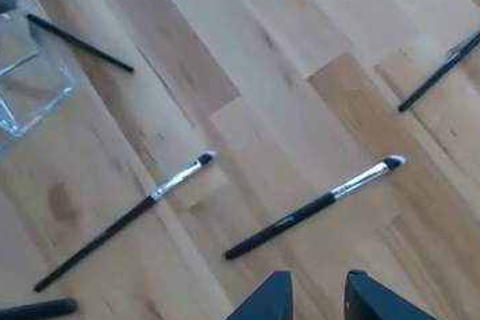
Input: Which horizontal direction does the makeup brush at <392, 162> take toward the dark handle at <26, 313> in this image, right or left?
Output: left
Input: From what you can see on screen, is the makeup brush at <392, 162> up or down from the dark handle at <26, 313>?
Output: up
